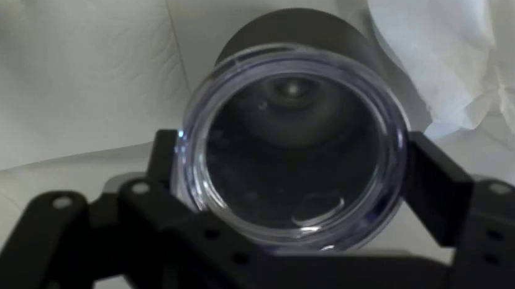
the lid at (292,158) depth from viewpoint (millimeters):
184
the lid at (292,158) est. width (millimeters):
78
